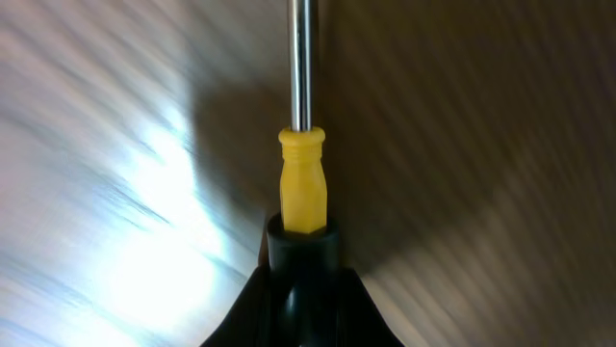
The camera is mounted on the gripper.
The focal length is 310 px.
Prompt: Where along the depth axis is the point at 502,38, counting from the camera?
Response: 0.076 meters.

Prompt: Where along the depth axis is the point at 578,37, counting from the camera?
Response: 0.077 meters.

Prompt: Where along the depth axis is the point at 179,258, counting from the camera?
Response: 0.094 meters.

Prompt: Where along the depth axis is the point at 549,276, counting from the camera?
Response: 0.110 meters.

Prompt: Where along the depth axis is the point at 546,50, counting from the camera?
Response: 0.078 meters.

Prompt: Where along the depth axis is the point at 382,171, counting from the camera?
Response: 0.088 meters.

